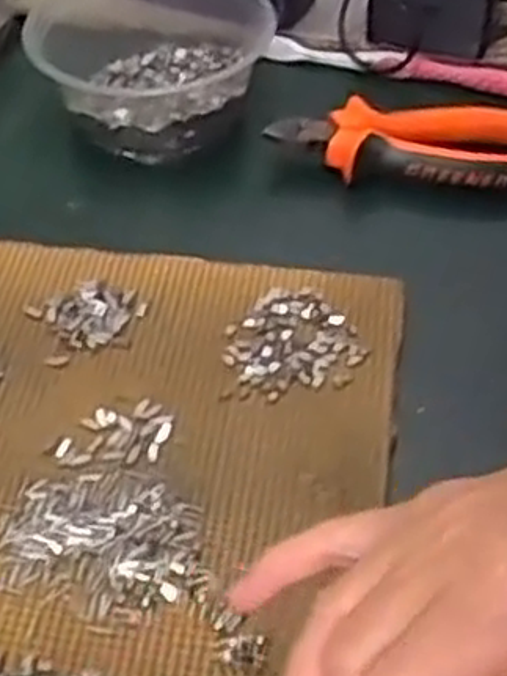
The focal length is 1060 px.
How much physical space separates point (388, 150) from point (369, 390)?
0.507 ft

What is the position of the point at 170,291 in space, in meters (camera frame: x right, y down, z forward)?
(-0.040, -0.022, 0.502)

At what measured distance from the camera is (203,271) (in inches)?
20.10

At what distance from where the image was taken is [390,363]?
470 mm

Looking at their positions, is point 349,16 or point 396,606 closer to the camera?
point 396,606

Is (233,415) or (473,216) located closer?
(233,415)

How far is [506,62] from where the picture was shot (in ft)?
2.086

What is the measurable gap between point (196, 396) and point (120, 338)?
0.051m

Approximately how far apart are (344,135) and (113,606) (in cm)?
28.6

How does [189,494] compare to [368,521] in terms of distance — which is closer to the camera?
[368,521]

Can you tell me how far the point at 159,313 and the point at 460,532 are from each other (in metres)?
0.228

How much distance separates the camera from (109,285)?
0.505 meters

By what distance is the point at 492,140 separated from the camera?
575mm

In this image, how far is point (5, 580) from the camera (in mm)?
401

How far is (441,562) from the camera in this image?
29.7cm

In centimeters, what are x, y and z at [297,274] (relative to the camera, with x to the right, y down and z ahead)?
(2.1, -3.1, 50.7)

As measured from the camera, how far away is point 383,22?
637mm

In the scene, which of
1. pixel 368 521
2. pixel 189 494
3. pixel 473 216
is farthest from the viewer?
pixel 473 216

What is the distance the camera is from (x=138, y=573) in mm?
401

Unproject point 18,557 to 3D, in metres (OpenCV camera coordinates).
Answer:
(-0.090, 0.083, 0.408)

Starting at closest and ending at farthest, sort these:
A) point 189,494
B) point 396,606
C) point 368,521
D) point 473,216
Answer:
1. point 396,606
2. point 368,521
3. point 189,494
4. point 473,216

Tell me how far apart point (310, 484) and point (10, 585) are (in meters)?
0.122

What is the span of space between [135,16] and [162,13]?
0.018 metres
